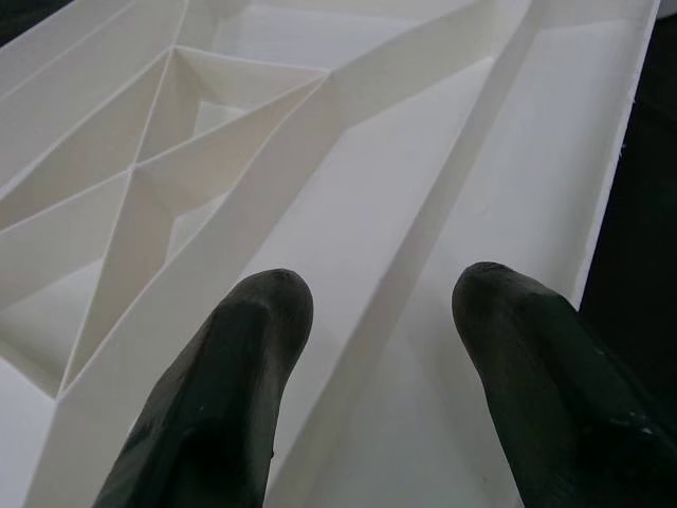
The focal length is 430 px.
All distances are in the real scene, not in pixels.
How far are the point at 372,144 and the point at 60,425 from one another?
148 mm

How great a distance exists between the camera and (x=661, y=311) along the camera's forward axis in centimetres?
12.0

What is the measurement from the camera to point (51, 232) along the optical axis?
0.169 metres

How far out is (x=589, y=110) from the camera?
0.557 ft

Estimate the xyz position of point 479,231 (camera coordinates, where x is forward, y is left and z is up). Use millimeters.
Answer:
(150, -48, 7)

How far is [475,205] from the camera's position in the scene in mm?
158

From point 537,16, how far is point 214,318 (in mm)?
208

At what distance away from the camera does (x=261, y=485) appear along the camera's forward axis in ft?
0.225

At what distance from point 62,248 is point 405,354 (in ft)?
0.462

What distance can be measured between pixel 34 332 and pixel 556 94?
22.6cm

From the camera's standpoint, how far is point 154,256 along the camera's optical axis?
0.530 ft

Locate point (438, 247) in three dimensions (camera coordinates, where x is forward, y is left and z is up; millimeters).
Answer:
(150, -34, 2)

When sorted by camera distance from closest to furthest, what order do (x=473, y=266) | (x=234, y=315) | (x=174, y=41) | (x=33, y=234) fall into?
(x=234, y=315), (x=473, y=266), (x=33, y=234), (x=174, y=41)

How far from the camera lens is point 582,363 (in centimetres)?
6.1

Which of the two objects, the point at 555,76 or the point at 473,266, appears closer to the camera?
the point at 473,266

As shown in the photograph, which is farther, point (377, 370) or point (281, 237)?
point (281, 237)

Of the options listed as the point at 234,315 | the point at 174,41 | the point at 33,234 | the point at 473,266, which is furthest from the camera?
the point at 174,41

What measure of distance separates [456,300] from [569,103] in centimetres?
12.3

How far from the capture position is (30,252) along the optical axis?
6.60 inches

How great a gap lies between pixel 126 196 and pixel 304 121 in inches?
2.92

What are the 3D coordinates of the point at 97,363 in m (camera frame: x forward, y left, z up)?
(0.118, 0.067, -0.031)

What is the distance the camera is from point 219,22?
0.847ft

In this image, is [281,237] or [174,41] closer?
[281,237]
